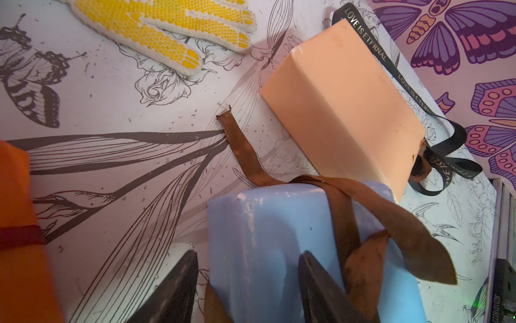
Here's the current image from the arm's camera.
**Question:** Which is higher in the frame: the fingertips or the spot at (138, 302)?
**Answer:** the fingertips

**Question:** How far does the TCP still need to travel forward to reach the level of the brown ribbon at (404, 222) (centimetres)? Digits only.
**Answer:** 1.4

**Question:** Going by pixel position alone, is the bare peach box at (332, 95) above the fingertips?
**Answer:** yes

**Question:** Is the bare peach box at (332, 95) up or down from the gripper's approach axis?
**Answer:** up

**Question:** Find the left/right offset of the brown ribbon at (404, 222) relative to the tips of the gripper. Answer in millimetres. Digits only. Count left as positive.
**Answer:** -89

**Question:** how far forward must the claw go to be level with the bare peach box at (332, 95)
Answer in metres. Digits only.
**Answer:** 0.115

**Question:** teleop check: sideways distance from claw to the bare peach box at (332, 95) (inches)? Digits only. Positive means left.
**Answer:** -3.1

